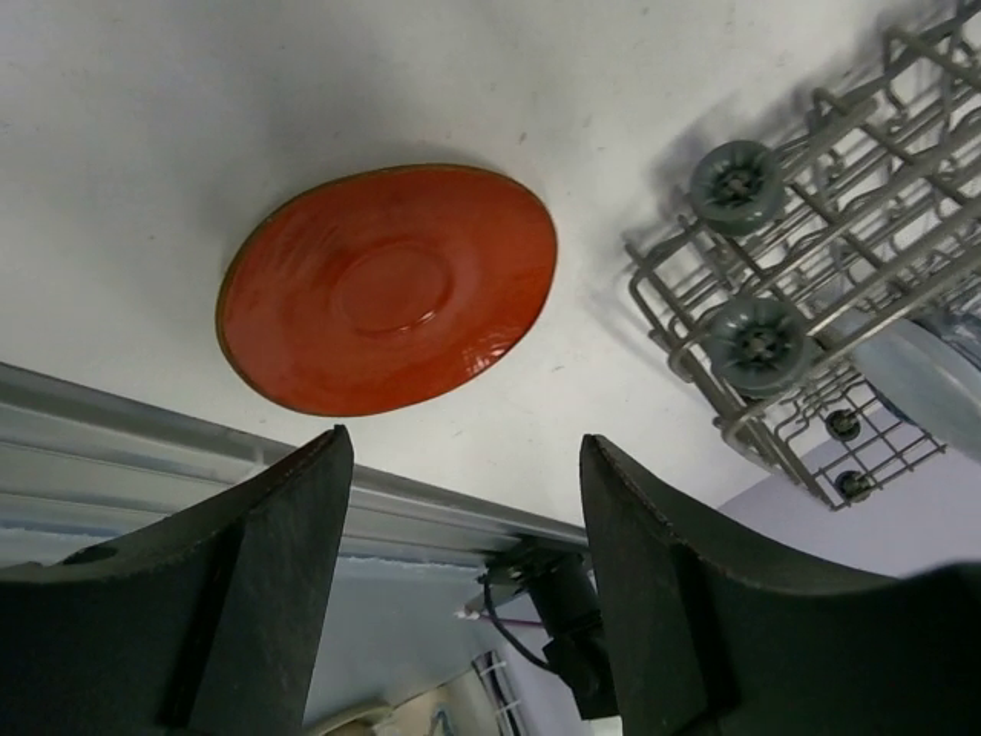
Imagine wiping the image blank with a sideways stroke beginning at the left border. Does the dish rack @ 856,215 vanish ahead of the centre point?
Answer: No
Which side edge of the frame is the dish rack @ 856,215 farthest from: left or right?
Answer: Left
